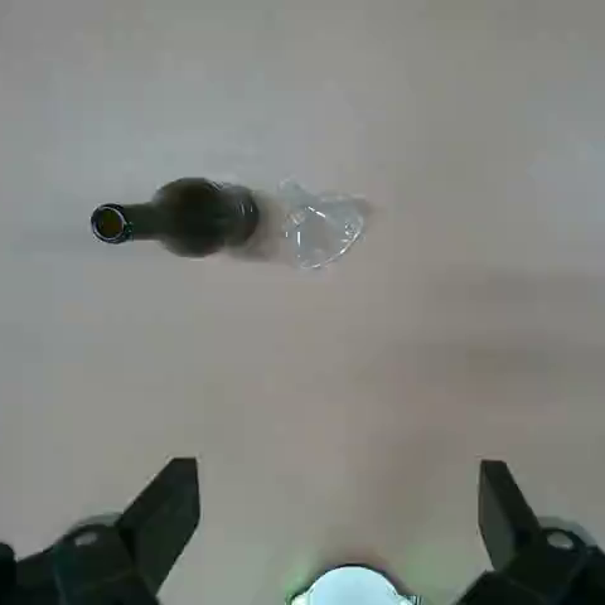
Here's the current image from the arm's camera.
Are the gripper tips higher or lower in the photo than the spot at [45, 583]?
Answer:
higher
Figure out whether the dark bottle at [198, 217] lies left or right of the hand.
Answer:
left
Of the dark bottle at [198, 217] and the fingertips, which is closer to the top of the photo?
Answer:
the dark bottle at [198, 217]
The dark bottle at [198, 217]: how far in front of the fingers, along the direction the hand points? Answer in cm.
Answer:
approximately 33.9 centimetres
